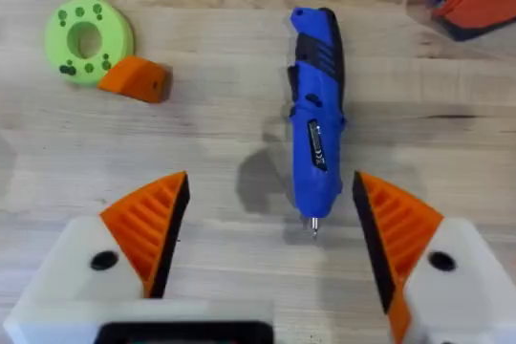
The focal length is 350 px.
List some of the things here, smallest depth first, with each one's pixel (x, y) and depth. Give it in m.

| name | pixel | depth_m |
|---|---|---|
| orange plastic part | [139, 78] | 0.319 |
| blue electric screwdriver | [316, 77] | 0.329 |
| green plastic ring | [64, 28] | 0.358 |

